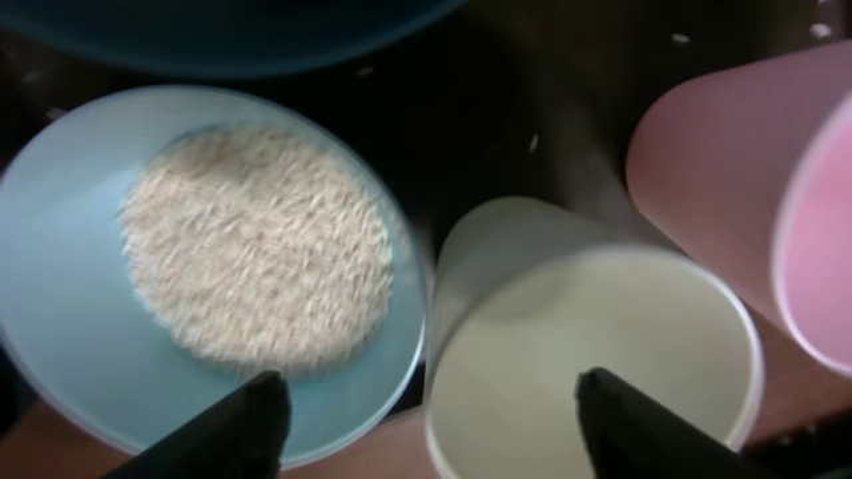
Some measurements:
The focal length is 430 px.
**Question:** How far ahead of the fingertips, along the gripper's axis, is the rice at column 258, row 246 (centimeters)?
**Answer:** 6.6 cm

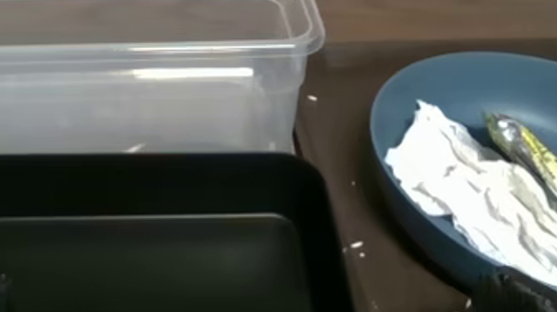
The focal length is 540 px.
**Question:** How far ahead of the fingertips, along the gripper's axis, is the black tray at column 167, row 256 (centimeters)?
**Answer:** 15.2 cm

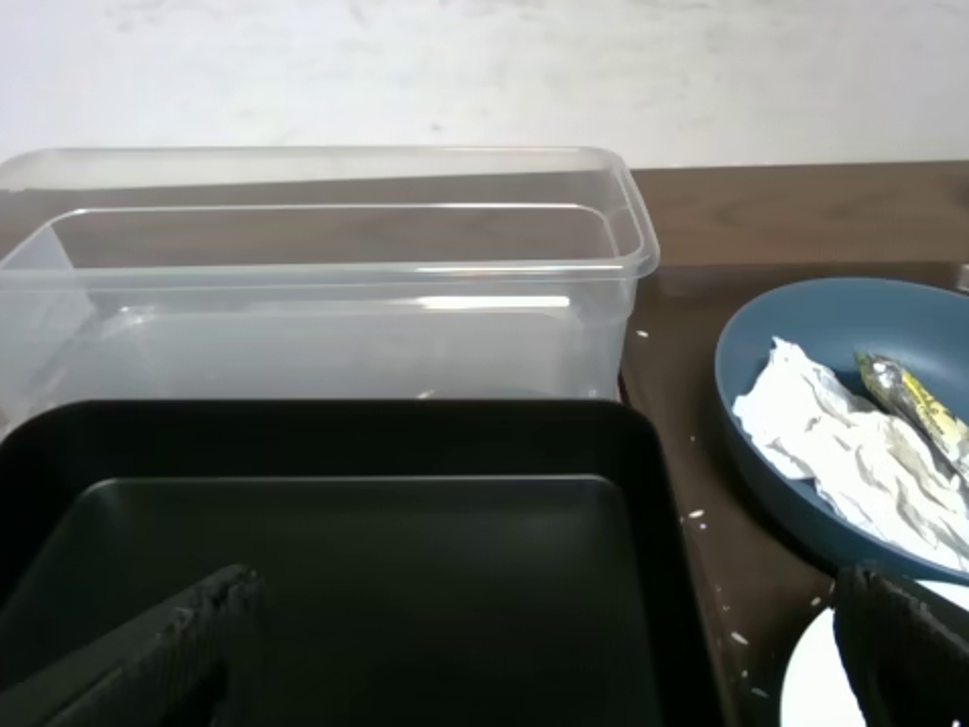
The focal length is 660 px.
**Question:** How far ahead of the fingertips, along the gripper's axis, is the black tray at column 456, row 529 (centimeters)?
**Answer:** 15.4 cm

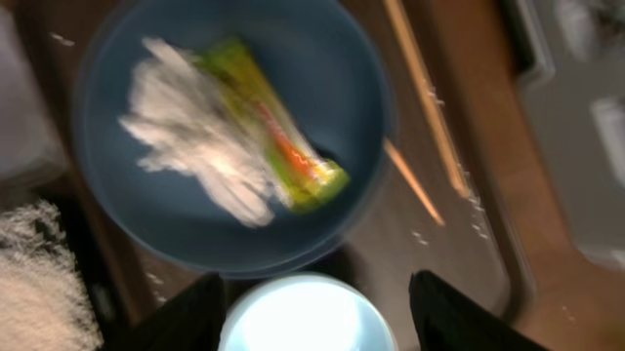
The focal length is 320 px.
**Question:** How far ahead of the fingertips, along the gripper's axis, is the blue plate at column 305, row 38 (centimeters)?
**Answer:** 18.3 cm

